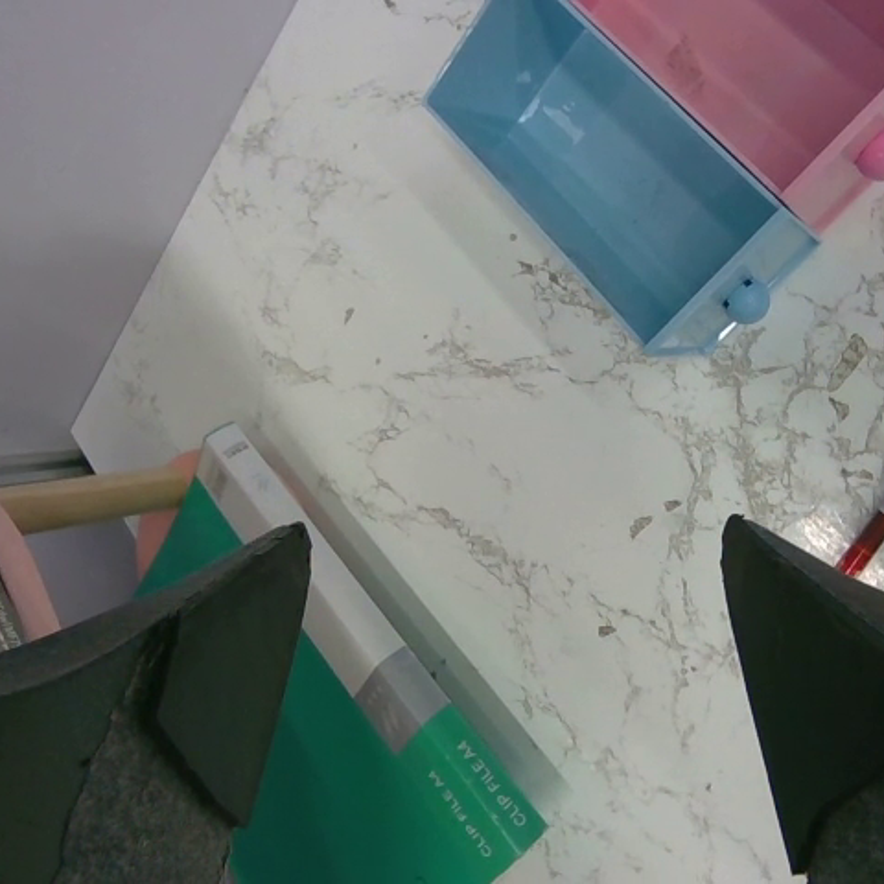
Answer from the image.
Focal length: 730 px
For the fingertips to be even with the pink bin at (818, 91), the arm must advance 23.9 cm.
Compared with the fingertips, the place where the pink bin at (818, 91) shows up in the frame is higher.
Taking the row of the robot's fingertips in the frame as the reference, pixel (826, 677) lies below it.
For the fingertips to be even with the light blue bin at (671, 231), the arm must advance 22.3 cm.
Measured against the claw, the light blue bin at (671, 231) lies right.
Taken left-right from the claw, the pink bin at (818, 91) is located 13.3 cm to the right.
